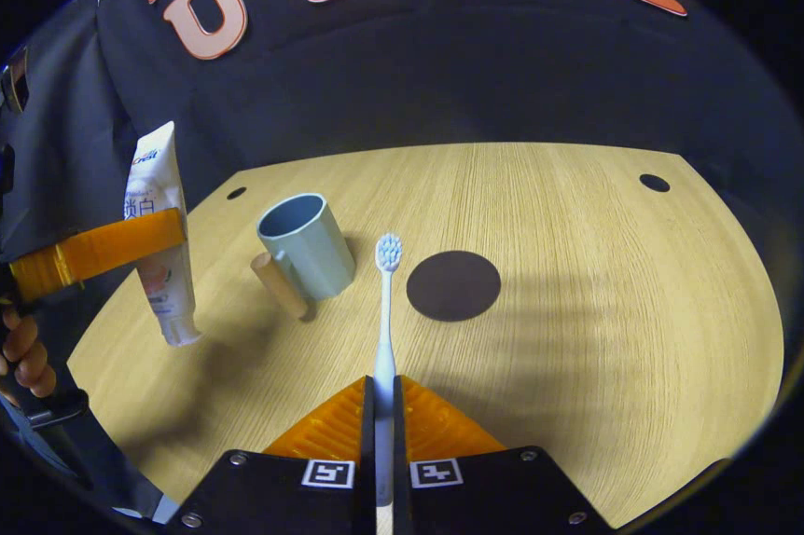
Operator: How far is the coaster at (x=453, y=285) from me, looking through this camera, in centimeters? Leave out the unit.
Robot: 27.1
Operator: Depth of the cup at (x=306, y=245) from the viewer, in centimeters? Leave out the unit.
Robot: 25.3
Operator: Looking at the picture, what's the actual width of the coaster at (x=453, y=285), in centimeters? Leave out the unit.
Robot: 8.9
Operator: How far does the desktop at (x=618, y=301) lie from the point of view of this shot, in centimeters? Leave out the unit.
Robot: 20.1
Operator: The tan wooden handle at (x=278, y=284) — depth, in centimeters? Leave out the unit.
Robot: 22.6
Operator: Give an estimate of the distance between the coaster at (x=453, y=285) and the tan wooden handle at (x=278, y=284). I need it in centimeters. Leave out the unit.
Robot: 15.5
